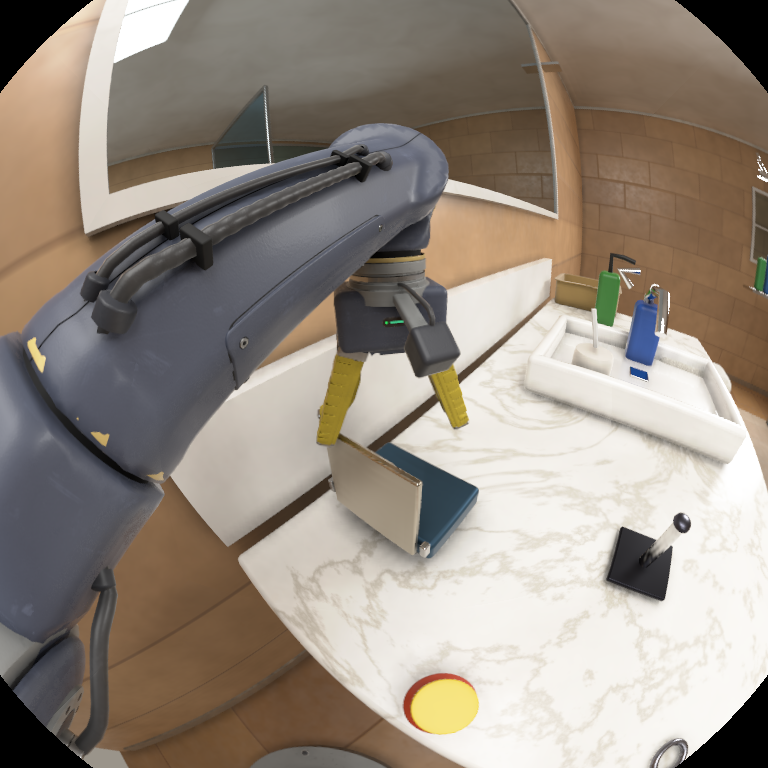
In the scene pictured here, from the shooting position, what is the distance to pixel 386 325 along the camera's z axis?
0.733 feet

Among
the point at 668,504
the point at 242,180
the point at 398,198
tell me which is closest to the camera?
the point at 242,180

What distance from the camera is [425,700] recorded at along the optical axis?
0.11 metres

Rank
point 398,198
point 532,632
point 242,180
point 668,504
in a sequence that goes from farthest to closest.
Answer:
point 668,504, point 532,632, point 398,198, point 242,180

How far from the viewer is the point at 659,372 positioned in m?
0.53

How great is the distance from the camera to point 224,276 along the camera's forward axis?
7.4cm

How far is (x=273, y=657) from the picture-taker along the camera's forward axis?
54.0cm

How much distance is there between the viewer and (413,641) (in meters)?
0.22

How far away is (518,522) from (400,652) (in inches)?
8.90

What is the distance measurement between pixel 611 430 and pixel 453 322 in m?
0.41

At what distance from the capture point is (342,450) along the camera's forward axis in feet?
0.97

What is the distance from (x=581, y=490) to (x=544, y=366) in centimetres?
27.2

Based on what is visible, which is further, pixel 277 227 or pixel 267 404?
pixel 267 404

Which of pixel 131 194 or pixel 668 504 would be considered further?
pixel 668 504

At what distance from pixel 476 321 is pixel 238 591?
80.3 cm

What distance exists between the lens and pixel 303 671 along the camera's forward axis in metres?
0.61

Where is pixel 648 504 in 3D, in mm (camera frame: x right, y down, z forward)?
(414, 189, 292)

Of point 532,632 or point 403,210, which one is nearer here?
point 403,210

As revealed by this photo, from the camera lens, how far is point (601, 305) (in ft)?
2.84

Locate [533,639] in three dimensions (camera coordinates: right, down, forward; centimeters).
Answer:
(16.0, 27.3, 19.5)

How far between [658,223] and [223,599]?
3975 millimetres

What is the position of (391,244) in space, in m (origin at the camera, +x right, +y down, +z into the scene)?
(0.005, -0.100, 0.192)

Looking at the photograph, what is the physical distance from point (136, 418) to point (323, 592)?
0.33 metres
